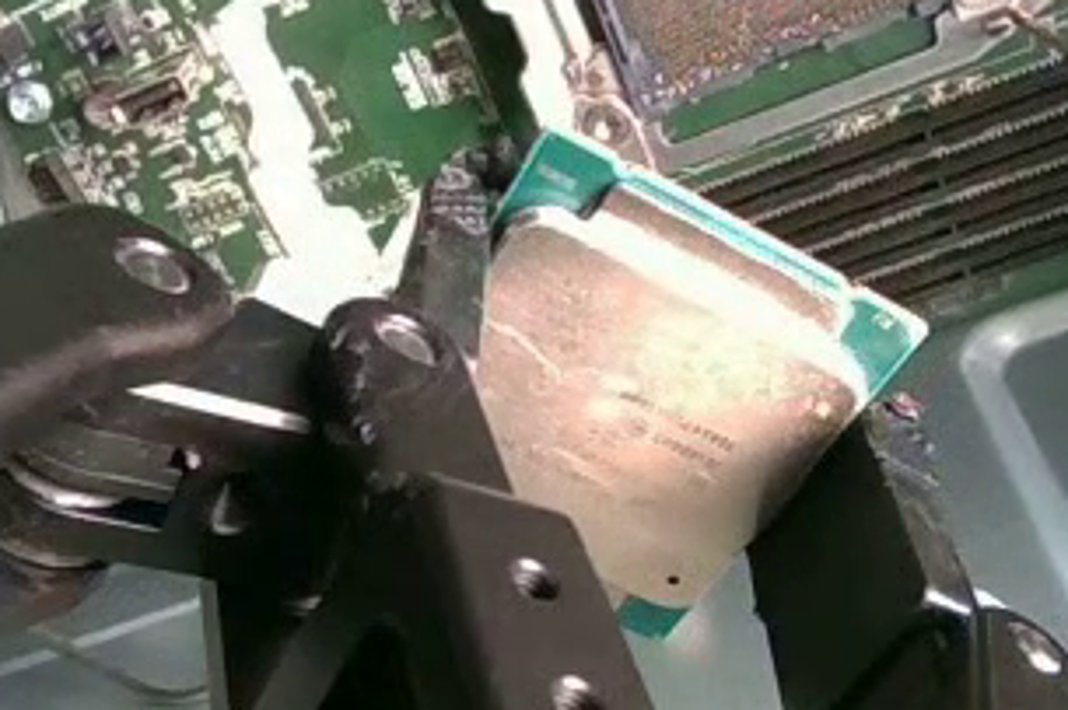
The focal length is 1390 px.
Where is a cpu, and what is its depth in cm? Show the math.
Pixel: (649, 393)
Edges: (497, 225), (793, 488)
Span in pixels = sqrt((793 - 497)^2 + (488 - 225)^2) = 396 px
True span: about 4.2 cm
Distance = focal length * true span / span in pixels = 1390 * 4.2 / 396 = 14.7 cm
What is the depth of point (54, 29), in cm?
25.3
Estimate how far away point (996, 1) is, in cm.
24.4
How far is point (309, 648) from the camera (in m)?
0.103
